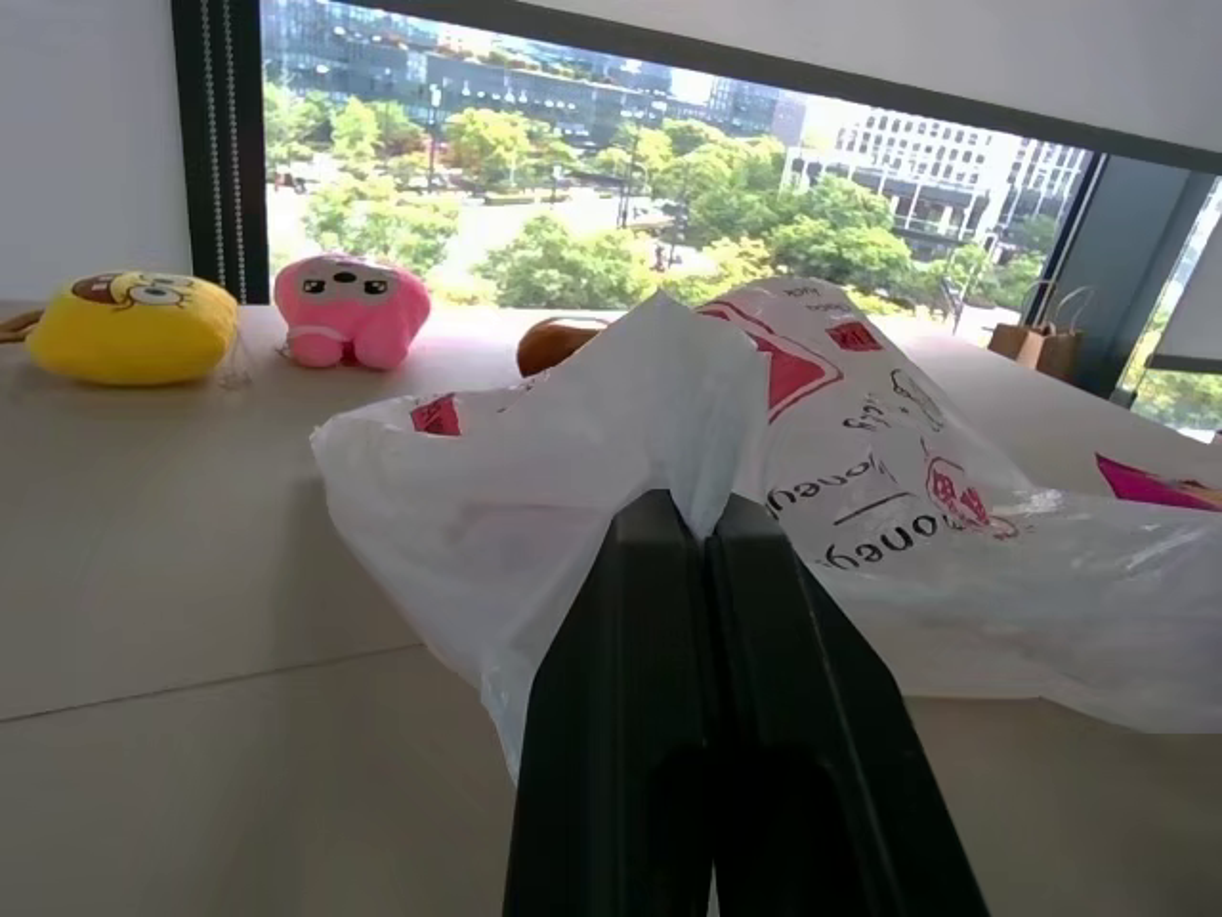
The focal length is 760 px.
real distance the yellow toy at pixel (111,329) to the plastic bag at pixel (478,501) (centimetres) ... 38
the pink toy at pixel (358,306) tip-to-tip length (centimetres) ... 9
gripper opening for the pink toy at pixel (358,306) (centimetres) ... 6
